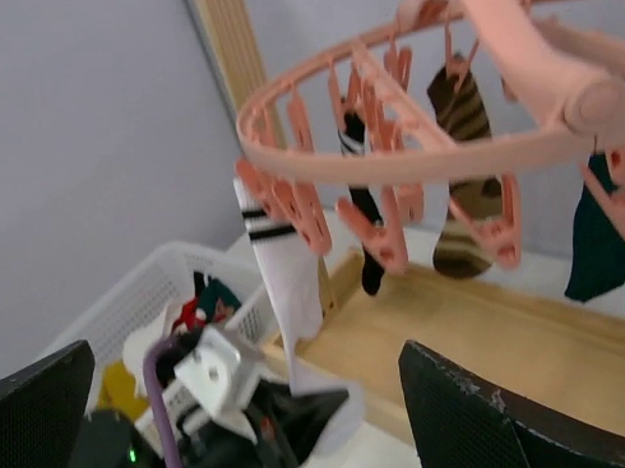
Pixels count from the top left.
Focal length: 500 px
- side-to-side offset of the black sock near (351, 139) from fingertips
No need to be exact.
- Estimate: 10cm to the right.
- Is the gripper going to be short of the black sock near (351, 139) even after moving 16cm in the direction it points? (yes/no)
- yes
